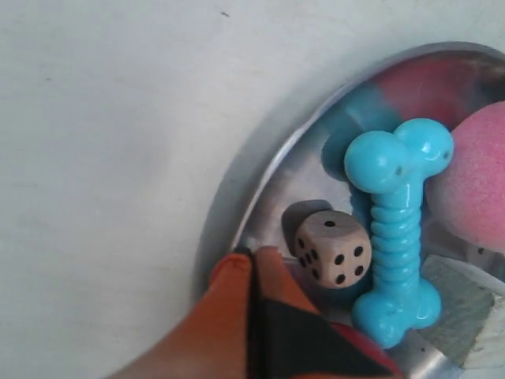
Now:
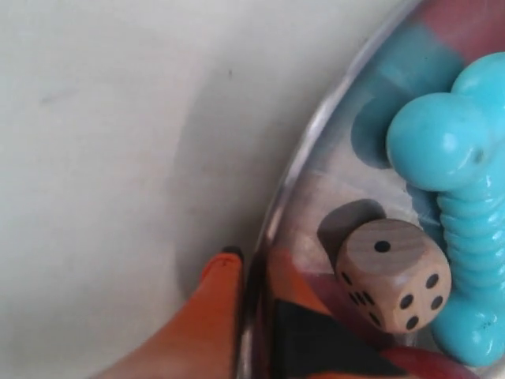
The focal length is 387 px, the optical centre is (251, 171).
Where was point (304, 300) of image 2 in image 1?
on the gripper
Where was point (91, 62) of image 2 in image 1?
out of view
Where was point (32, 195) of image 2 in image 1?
out of view
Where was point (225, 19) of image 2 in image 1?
out of view
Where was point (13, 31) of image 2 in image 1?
out of view
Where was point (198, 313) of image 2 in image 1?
on the gripper
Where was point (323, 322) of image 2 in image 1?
on the gripper
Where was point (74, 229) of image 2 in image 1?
out of view
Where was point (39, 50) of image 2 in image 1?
out of view
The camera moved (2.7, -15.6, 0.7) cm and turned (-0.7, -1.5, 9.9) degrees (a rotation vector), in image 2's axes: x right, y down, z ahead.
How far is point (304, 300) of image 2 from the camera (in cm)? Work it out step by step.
In image 1: it moves with the camera, so can't triangulate
Depth by eye ~ 8.5 cm
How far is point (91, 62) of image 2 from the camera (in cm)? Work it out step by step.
In image 1: out of view, so can't triangulate
Depth by eye ~ 11.2 cm
